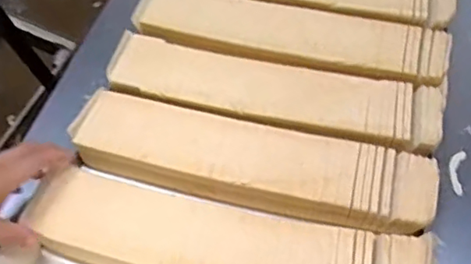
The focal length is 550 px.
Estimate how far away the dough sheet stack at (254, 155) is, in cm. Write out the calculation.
Edges: (71, 127), (436, 202)
Actual size ≈ 39.3 cm
Size in the image = sqrt((436 - 71)^2 + (202 - 127)^2) = 373 px
Distance from the camera = focal length * actual size / size in the image = 550 * 39.3 / 373 = 57.9 cm
